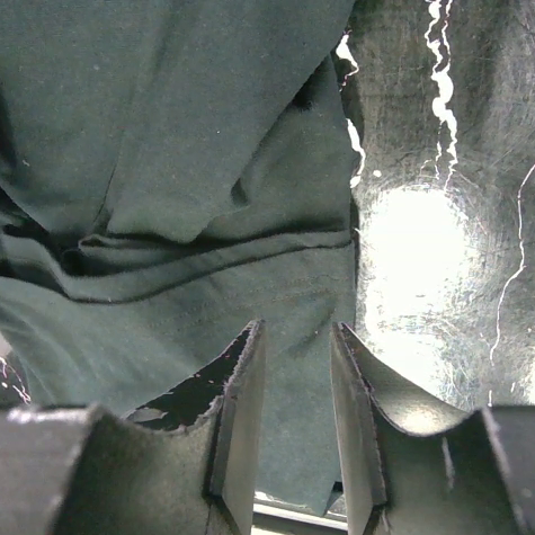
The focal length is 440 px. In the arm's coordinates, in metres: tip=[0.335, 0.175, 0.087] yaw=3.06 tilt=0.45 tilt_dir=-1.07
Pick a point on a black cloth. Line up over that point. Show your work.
Black cloth: pixel (145, 158)
Spot straight below the gripper: (327, 264)
Offset right in the image: about -0.074 m
Offset up in the image: about 0.045 m
Image right, in the arm's axes = (cos(yaw), sin(yaw)) = (cos(3.06), sin(3.06)) = (-0.997, 0.082)
Image up, in the arm's axes = (-sin(yaw), cos(yaw)) = (-0.082, -0.997)
Move = offset right * image right + offset up * image up = -0.074 * (-0.997, 0.082) + 0.045 * (-0.082, -0.997) = (0.070, -0.051) m
Goal = tip + move = (0.335, 0.175) + (0.070, -0.051) = (0.405, 0.124) m
Length of the move = sqrt(0.070^2 + (-0.051)^2) = 0.087 m
Lined up already (within 0.02 m)? 0.087 >= 0.02, so no
